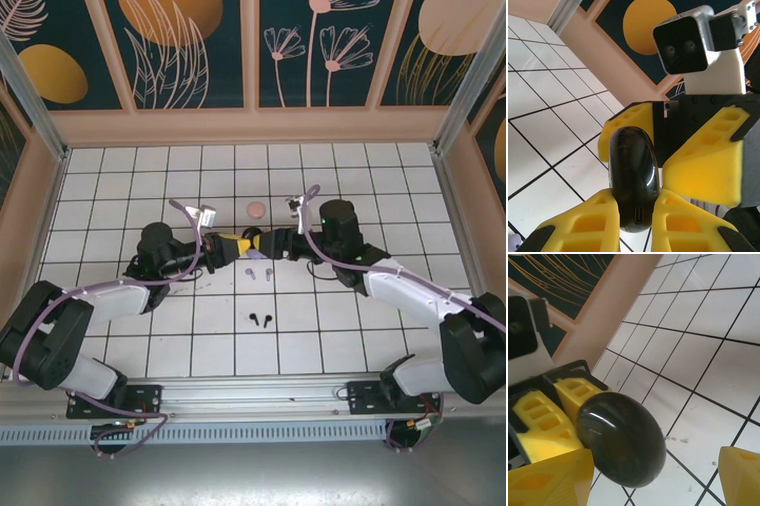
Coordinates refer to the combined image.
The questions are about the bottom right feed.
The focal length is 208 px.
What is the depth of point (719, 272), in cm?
42.0
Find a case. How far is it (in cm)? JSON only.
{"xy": [622, 438], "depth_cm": 8.4}
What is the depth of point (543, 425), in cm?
11.0
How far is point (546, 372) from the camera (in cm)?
16.3
